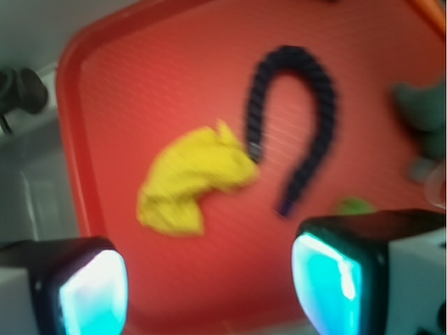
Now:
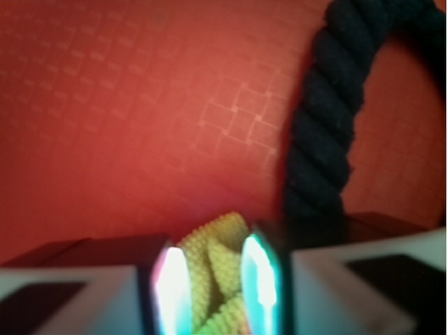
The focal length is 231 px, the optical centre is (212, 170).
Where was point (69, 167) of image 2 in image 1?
[145, 128]
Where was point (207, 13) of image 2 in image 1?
[218, 64]
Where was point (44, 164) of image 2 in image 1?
[131, 127]
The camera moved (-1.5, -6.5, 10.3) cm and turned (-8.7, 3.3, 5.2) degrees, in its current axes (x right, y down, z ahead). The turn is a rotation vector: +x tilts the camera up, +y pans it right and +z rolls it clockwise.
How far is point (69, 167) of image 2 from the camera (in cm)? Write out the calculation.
Same point in image 1: (145, 128)
Lens distortion: small
With the camera's turn undone = (145, 128) rotated by (8.7, -3.3, -5.2) degrees = (122, 97)
Parallax in y = 97 − 167 = -70 px
Pixels from centre = 97 − 170 = -73 px
Depth = (focal length × move down − pixels from centre × move ahead) ÷ parallax = (231 × (-6.5) − (-73) × 10.3) ÷ (-70) = (-1501.5 − (-751.9)) ÷ (-70) = -749.6 ÷ (-70) = 10.7 cm
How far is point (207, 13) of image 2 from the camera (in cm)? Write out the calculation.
Same point in image 1: (218, 64)
Lens distortion: too large to triangulate
Depth ≈ 9.4 cm
